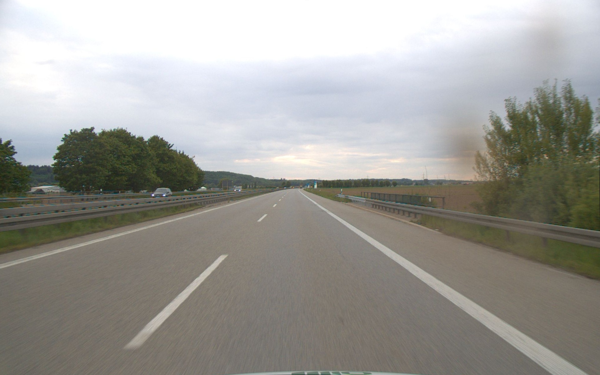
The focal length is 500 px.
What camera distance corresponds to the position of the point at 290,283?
27.1 ft

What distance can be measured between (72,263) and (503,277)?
27.5ft

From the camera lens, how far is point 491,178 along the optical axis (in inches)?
1069

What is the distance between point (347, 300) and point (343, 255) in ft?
15.6

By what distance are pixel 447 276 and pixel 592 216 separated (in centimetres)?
739

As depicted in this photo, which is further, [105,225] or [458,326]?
[105,225]

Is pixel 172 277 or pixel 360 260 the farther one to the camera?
pixel 360 260

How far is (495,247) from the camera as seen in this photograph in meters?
13.6

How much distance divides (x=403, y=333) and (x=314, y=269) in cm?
422

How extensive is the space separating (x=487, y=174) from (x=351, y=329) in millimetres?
24302

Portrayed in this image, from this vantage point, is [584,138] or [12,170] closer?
[584,138]

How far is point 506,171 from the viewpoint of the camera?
26844mm

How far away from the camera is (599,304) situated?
22.8ft

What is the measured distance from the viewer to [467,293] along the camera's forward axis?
749 cm

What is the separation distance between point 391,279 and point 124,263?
5360mm

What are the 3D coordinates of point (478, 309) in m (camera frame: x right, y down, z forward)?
(2.24, 1.53, 6.49)

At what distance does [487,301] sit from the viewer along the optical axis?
694cm

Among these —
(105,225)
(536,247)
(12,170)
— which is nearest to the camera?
(536,247)

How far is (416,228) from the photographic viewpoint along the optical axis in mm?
19934

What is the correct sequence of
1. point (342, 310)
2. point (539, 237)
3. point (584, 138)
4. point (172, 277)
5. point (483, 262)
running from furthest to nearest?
point (584, 138), point (539, 237), point (483, 262), point (172, 277), point (342, 310)

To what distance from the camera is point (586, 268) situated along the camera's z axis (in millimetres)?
9555

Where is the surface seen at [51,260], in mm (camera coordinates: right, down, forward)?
(-5240, 1505, 10418)

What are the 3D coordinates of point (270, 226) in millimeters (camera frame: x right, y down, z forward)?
(-1407, 1606, 20459)
